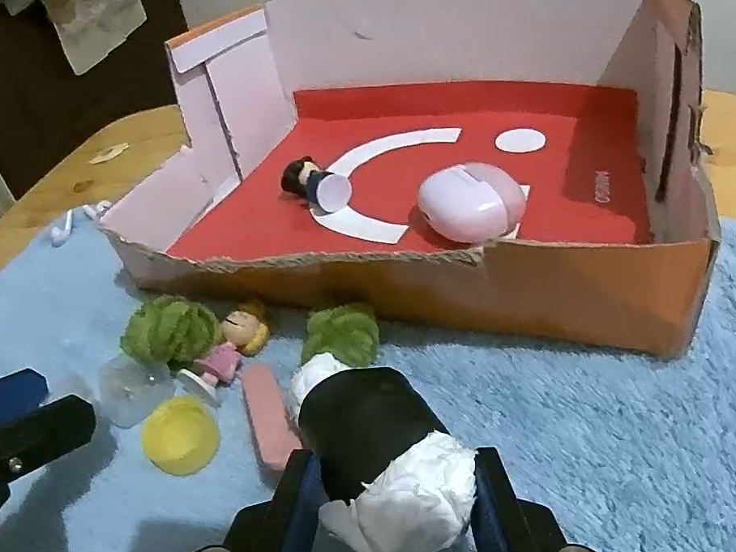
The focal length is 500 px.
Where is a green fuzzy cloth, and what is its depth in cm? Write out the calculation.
Position in the image: (346, 332)
Edges: (305, 331), (378, 337)
Size in pixels = sqrt((378 - 305)**2 + (337 - 331)**2) = 73 px
Real size ~ 2.6 cm
Distance = focal length * real size / size in pixels = 500 * 2.6 / 73 = 17.8 cm
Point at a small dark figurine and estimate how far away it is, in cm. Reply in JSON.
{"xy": [305, 178], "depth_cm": 28.0}
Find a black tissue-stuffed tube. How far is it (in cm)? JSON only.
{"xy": [364, 417], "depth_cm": 12.3}
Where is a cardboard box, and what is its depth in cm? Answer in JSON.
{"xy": [409, 72], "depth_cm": 32.3}
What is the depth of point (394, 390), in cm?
13.1
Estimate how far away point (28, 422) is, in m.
0.133
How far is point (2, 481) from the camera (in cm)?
11.6
